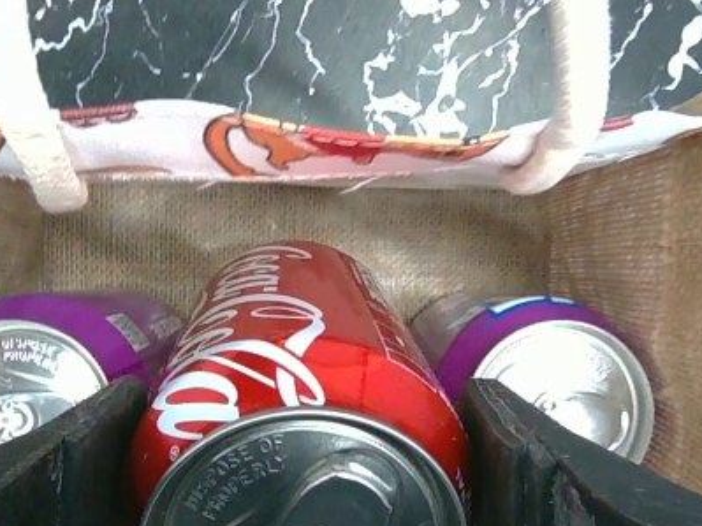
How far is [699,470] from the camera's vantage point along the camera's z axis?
16.2 cm

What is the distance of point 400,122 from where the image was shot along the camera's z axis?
30.2 cm

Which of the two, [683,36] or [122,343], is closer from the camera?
[122,343]

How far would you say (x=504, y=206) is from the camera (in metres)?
0.30

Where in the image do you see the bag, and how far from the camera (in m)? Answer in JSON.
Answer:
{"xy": [636, 222], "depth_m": 0.193}

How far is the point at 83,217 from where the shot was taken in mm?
289

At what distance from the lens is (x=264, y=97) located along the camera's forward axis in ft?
0.98

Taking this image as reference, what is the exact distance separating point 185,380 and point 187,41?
0.699ft

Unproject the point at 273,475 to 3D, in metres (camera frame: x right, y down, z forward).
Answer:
(-0.012, 0.033, 0.107)

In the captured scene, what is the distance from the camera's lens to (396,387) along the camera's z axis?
11.9cm

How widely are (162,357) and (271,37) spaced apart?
0.15m

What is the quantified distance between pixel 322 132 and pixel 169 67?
171 mm

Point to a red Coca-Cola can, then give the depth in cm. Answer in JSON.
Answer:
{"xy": [301, 486], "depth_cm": 10.7}

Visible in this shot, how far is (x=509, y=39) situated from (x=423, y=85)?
43 millimetres

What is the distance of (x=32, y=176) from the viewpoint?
0.496 ft

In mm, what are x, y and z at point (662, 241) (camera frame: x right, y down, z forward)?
(79, -5, 177)

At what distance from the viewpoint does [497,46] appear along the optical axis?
12.04 inches

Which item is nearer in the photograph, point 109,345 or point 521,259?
point 109,345

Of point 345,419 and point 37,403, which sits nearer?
point 345,419
